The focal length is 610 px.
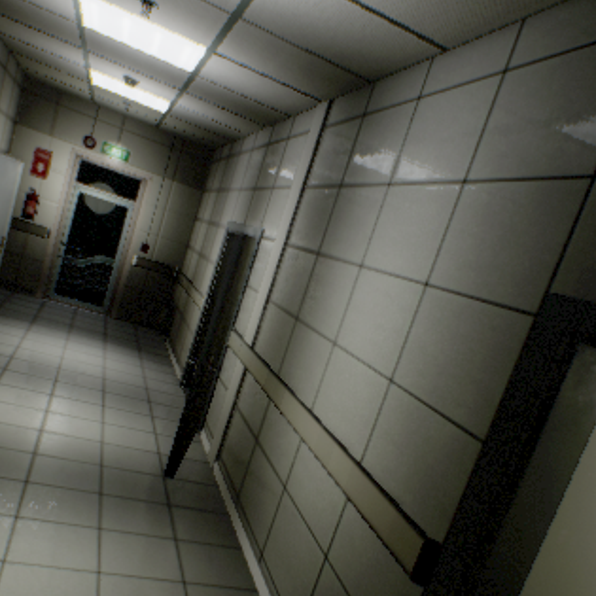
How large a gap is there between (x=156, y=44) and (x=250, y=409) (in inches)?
122

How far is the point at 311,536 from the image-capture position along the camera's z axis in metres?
3.19

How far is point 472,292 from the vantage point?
2526 mm

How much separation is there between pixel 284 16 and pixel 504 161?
1791mm

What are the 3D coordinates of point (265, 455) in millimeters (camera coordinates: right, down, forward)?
(-229, 1148, 4229)

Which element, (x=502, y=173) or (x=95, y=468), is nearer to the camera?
(x=502, y=173)

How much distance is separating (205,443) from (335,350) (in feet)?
9.00

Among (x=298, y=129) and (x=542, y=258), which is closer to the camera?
(x=542, y=258)

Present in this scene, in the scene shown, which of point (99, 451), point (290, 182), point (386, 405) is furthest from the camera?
point (290, 182)

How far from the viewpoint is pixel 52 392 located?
603cm

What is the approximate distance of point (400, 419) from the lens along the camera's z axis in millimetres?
2725

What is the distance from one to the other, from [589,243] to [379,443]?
52.1 inches

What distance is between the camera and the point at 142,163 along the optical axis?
35.1 ft

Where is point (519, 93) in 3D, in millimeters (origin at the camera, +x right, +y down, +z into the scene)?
(929, -826, 2678)

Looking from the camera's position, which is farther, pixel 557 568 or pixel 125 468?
pixel 125 468

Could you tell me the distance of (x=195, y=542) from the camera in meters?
3.95

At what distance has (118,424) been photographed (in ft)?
18.8

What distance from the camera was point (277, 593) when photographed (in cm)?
337

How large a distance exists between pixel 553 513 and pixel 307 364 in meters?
2.20

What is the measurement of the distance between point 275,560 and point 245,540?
59 centimetres

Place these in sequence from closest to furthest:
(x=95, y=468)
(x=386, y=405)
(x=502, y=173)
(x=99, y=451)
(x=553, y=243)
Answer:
(x=553, y=243) → (x=502, y=173) → (x=386, y=405) → (x=95, y=468) → (x=99, y=451)

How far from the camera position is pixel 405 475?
254 cm

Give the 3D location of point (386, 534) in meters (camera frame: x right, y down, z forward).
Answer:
(0.38, 1.01, 2.44)
